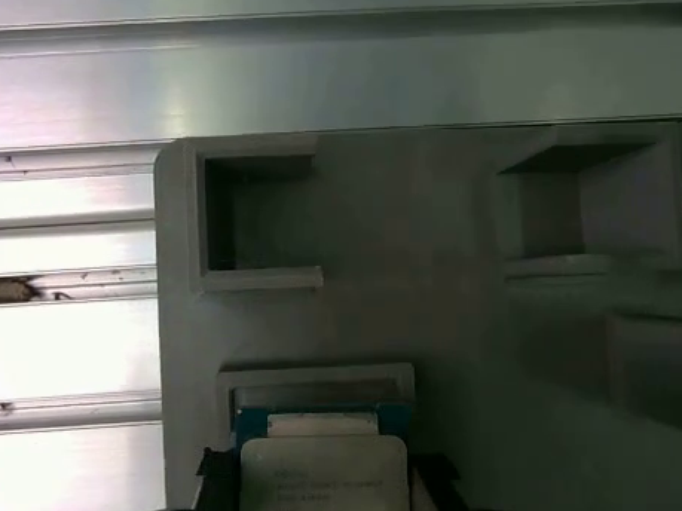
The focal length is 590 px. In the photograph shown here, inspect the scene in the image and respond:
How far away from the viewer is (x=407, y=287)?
0.613ft

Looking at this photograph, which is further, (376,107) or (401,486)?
(376,107)

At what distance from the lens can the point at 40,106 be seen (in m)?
0.180

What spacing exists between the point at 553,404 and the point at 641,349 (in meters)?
0.031

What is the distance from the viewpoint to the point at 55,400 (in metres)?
0.180

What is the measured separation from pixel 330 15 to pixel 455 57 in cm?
4.3

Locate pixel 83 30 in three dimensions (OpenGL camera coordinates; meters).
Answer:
(-0.084, 0.073, -0.183)

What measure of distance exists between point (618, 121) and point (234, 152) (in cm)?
13.5

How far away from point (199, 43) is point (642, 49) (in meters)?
0.148

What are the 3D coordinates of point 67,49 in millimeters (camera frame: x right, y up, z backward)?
(-89, 67, -184)

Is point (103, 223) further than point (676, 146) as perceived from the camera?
Yes

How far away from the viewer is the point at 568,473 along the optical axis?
0.631 ft

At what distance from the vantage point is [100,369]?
0.591 feet

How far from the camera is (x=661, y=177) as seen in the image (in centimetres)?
15.8

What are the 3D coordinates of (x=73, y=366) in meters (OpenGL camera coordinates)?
(-0.085, -0.035, -0.179)

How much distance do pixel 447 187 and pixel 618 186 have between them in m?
0.048

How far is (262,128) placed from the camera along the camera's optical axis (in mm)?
188

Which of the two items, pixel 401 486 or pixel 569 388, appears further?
pixel 569 388

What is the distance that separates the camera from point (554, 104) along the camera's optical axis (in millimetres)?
200

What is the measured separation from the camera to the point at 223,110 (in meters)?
0.187

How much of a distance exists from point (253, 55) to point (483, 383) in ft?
0.421
